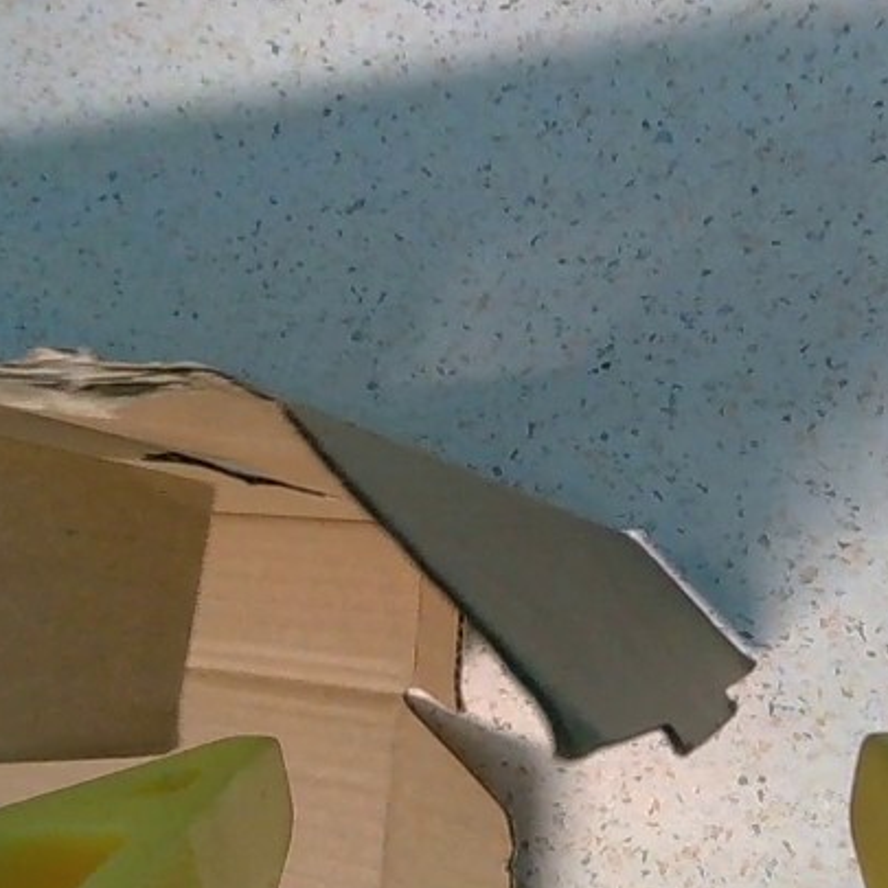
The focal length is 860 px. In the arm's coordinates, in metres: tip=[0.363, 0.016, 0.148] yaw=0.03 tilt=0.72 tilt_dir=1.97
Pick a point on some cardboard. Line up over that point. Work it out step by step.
Cardboard: at (248, 604)
Going straight down, the gripper lands at: (724, 696)
Offset right in the picture: about -0.147 m
Offset up in the picture: about 0.025 m
Picture right, in the arm's axes = (cos(yaw), sin(yaw)) = (cos(0.03), sin(0.03)) = (1.000, 0.030)
Picture up, in the arm's axes = (-sin(yaw), cos(yaw)) = (-0.030, 1.000)
Move = offset right * picture right + offset up * picture up = -0.147 * (1.000, 0.030) + 0.025 * (-0.030, 1.000) = (-0.148, 0.021) m
New position = tip + move = (0.363, 0.016) + (-0.148, 0.021) = (0.215, 0.037) m
Distance to move = sqrt((-0.148)^2 + 0.021^2) = 0.149 m
Lined up before moving (within 0.02 m)? 0.149 >= 0.02, so no
